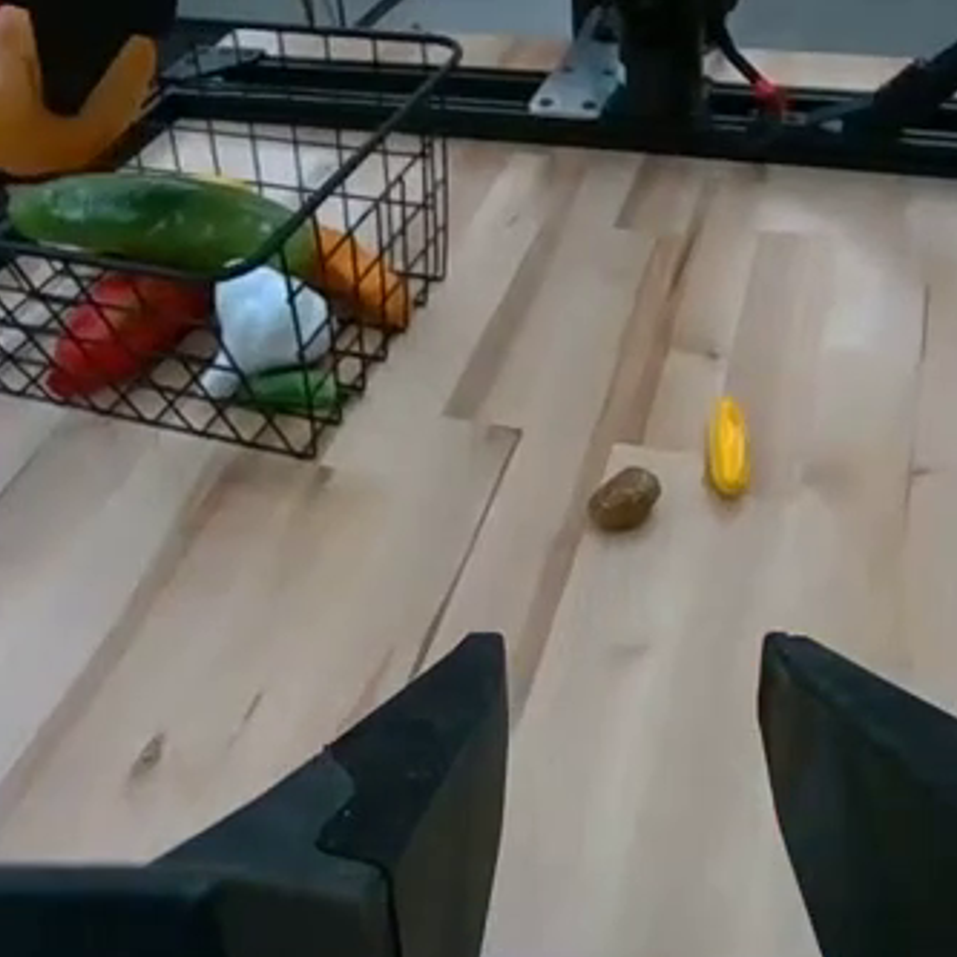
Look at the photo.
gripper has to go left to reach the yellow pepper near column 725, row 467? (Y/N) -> N.
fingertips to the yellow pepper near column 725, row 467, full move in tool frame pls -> Right by 2.5 in, then down by 2.6 in, then forward by 11.5 in.
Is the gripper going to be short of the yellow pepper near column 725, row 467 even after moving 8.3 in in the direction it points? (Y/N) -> Y.
